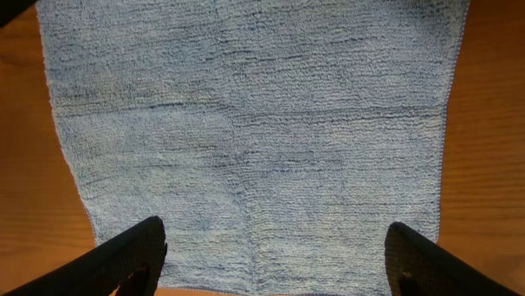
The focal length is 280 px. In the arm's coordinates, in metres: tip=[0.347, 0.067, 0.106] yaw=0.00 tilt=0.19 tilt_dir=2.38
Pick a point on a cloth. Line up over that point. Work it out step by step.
Cloth: pixel (258, 114)
Going straight down, the gripper lands at: (297, 140)
Error right in the picture ≈ -0.029 m
Error up in the picture ≈ 0.018 m
Picture right, in the arm's axes = (cos(yaw), sin(yaw)) = (cos(0.00), sin(0.00)) = (1.000, 0.000)
Picture up, in the arm's axes = (-sin(yaw), cos(yaw)) = (0.000, 1.000)
Move = error right × picture right + error up × picture up = -0.029 × (1.000, 0.000) + 0.018 × (0.000, 1.000) = (-0.029, 0.018) m
Goal = tip + move = (0.347, 0.067) + (-0.029, 0.018) = (0.318, 0.085) m
Distance to move = √((-0.029)² + 0.018²) = 0.034 m
Lined up to begin with (within 0.02 m)? 0.034 ≥ 0.02, so no
